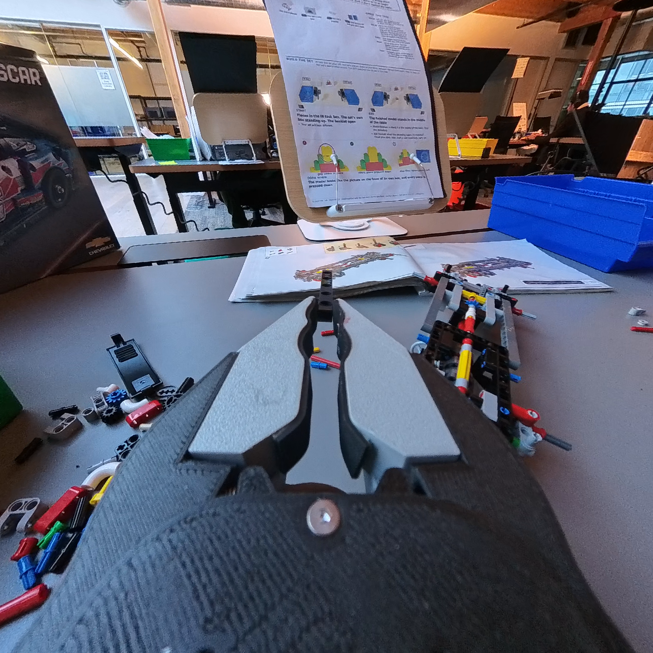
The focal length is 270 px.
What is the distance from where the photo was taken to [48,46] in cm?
467.2

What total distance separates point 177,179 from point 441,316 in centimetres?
181.0

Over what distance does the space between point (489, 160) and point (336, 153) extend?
1.924m

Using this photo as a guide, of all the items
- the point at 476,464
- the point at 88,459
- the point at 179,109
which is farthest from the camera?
the point at 179,109

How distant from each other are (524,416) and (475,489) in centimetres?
13.5

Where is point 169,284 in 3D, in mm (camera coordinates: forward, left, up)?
(392, 225, 60)

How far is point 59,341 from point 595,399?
1.659 ft

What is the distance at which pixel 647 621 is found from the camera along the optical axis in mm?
124

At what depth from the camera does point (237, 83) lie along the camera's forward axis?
128.3 cm

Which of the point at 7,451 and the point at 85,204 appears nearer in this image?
the point at 7,451

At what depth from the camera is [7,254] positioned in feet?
1.192

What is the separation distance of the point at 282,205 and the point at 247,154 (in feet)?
2.114

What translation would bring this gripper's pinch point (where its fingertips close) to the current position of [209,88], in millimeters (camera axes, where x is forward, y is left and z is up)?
(1108, 537, 1078)

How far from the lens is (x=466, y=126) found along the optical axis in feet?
5.868

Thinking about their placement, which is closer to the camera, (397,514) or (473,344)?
(397,514)

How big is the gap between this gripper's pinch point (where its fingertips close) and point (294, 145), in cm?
40.2

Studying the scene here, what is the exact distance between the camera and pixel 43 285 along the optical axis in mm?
389

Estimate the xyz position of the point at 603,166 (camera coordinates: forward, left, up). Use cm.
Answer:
(239.2, -241.9, 140.0)

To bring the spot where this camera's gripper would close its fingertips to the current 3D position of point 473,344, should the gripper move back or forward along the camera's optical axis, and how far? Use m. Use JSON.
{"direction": "forward", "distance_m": 0.059}

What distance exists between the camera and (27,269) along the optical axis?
1.262 feet

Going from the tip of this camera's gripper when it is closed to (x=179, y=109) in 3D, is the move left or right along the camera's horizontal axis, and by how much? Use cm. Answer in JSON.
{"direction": "left", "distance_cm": 250.5}

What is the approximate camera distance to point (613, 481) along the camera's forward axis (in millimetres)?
174

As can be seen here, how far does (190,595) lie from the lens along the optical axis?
41 mm

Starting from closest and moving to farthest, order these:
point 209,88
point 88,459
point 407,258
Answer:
point 88,459 → point 407,258 → point 209,88

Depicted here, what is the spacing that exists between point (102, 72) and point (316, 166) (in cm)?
709.4

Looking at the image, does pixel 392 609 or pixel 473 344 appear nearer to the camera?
pixel 392 609

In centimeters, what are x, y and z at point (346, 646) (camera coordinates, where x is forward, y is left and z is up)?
(3.7, -0.3, -4.3)
